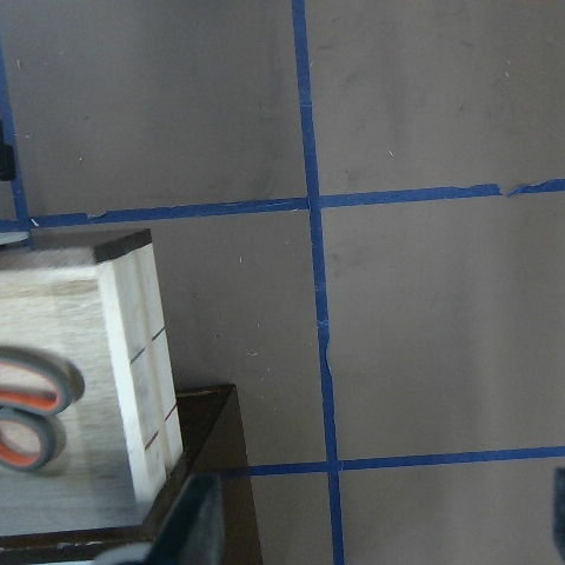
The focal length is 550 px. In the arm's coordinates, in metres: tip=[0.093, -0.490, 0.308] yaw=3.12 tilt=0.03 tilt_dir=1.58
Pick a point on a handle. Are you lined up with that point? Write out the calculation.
Handle: at (19, 440)
Where the gripper would land: (358, 303)
Gap right in the picture ≈ -0.221 m
Gap up in the picture ≈ -0.061 m
Picture right, in the arm's axes = (cos(yaw), sin(yaw)) = (cos(3.12), sin(3.12)) = (-1.000, 0.022)
Picture up, in the arm's axes = (-sin(yaw), cos(yaw)) = (-0.022, -1.000)
Move = gap right · picture right + gap up · picture up = -0.221 · (-1.000, 0.022) + (-0.061) · (-0.022, -1.000) = (0.222, 0.056) m
Target = tip + move = (0.093, -0.490) + (0.222, 0.056) = (0.315, -0.434) m
Distance to move = √(0.222² + 0.056²) = 0.229 m
Lined up (within 0.02 m)? 0.229 ≥ 0.02, so no
